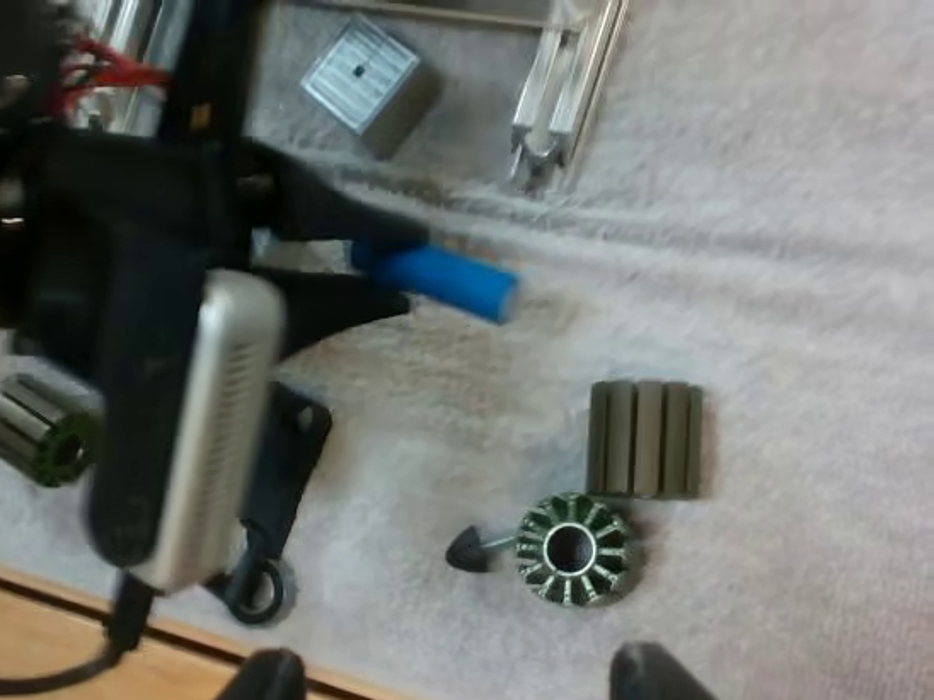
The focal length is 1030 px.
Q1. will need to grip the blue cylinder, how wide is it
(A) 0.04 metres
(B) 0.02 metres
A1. B

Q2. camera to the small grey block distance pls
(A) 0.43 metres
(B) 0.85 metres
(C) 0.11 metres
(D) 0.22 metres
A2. A

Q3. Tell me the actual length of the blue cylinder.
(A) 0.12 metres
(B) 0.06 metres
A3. B

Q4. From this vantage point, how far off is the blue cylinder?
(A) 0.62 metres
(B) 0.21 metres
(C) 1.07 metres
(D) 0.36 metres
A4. D

